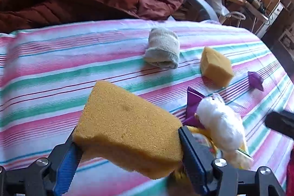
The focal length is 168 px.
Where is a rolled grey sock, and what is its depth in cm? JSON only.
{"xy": [163, 53], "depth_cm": 25.3}
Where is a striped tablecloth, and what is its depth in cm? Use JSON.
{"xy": [33, 84], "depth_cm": 20.0}
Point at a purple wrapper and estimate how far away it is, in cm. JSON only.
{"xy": [255, 81], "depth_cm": 30.9}
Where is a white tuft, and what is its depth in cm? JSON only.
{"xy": [221, 126], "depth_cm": 16.1}
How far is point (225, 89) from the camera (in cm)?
29.4
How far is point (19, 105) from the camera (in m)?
0.178
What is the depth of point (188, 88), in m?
0.239
